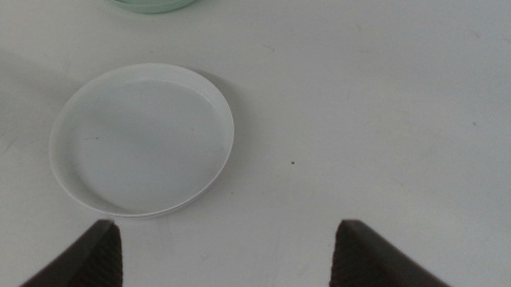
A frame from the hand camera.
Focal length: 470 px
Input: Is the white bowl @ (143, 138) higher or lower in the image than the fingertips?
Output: Higher
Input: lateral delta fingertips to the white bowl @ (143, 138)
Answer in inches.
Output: Left by 2.6 inches
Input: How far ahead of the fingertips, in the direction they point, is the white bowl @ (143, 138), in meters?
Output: 0.356 meters
